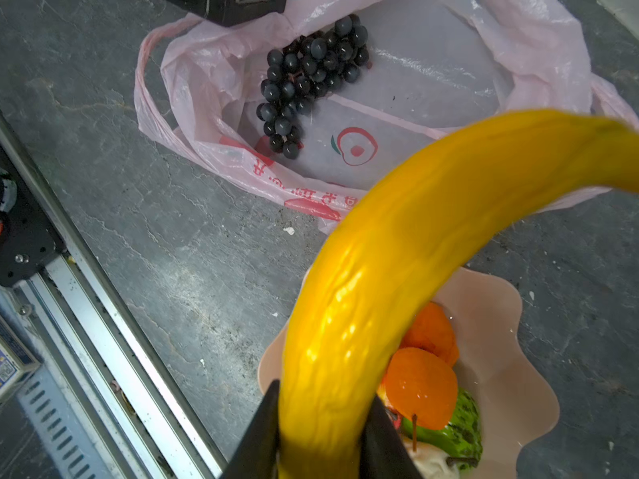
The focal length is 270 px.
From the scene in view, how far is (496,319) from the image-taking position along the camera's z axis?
25.4 cm

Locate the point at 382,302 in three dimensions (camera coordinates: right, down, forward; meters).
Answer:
(0.014, 0.013, 0.060)

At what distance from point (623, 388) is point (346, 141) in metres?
0.41

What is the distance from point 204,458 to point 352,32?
0.45m

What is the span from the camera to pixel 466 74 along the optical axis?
1.133 ft

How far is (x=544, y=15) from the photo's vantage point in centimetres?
19.9

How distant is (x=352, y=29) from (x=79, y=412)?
1.581 feet

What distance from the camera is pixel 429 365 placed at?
200 millimetres

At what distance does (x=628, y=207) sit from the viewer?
319 mm

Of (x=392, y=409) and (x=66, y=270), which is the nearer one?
(x=392, y=409)

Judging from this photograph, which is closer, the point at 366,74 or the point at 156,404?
the point at 156,404

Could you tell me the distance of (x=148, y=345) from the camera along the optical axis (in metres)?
0.30

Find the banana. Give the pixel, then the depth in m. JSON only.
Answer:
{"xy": [434, 215], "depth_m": 0.057}

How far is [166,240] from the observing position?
0.32 meters

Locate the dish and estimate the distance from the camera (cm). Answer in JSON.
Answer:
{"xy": [495, 323], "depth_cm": 25.5}

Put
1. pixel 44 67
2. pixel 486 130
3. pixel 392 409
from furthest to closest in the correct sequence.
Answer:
pixel 44 67 → pixel 392 409 → pixel 486 130

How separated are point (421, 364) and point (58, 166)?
449mm

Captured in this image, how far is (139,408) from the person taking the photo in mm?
288

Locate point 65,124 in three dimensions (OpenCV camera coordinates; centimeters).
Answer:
(-31.5, -13.4, 33.9)
